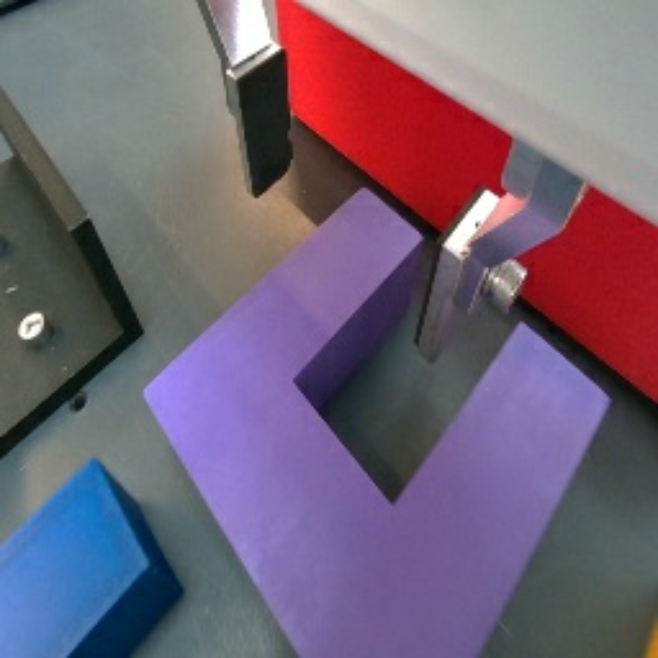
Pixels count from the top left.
| the surface at <345, 353> range from camera (centimeters) | 14.2 |
| the surface at <317, 456> camera range (centimeters) | 11.1 |
| measured depth of the surface at <250, 129> (centimeters) | 15.6 |
| the surface at <116, 469> depth from viewpoint (centimeters) | 14.1 |
| estimated 3D distance, the surface at <345, 353> to the surface at <250, 129> (centimeters) | 7.5 |
| measured depth of the surface at <368, 309> (centimeters) | 14.0 |
| depth reading for the surface at <409, 358> (centimeters) | 15.9 |
| real distance the surface at <368, 309> to the surface at <497, 320> (centimeters) | 6.3 |
